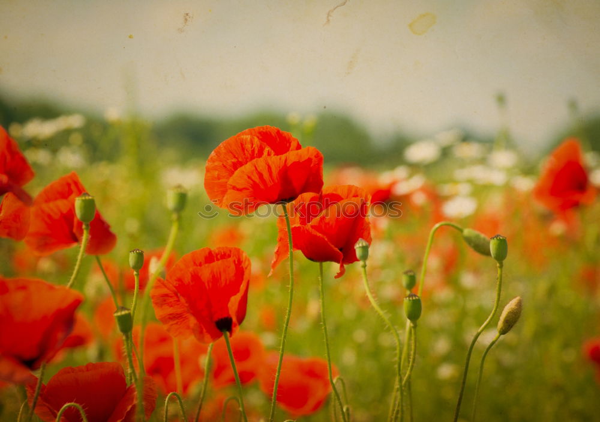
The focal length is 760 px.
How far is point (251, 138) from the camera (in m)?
0.399
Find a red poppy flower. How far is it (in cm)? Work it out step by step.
Location: (261, 169)
Edges: (204, 179), (321, 160)
Size in the image = sqrt((321 - 204)^2 + (179 - 160)^2) = 119 px
True size: about 6.3 cm
Distance = focal length * true size / size in the image = 760 * 6.3 / 119 = 40.2 cm
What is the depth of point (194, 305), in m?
0.400
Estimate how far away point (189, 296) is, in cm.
39.9
